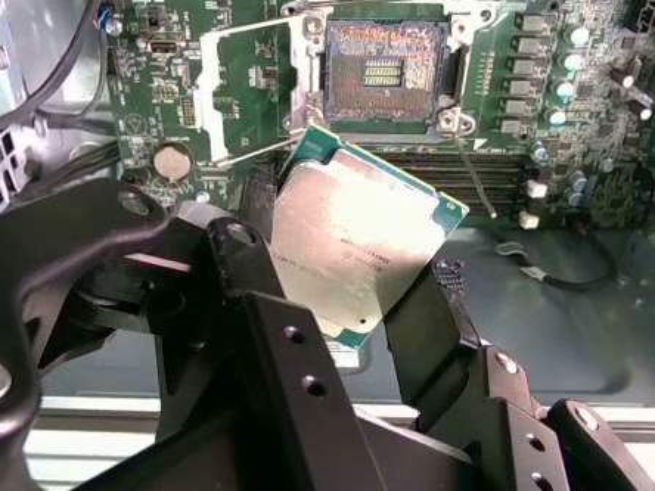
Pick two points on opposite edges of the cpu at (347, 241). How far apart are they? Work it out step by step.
Actual size ≈ 4.2 cm
Opposite edges: (274, 200), (414, 280)
Size in the image = sqrt((414 - 274)^2 + (280 - 200)^2) = 161 px
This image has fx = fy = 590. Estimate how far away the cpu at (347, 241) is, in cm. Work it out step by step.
Depth = focal length * actual size / size in the image = 590 * 4.2 / 161 = 15.4 cm
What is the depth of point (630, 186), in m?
0.331
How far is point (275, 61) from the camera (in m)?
0.296
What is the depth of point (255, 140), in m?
0.321
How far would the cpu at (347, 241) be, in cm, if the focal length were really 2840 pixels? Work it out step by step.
Depth = focal length * actual size / size in the image = 2840 * 4.2 / 161 = 74.1 cm
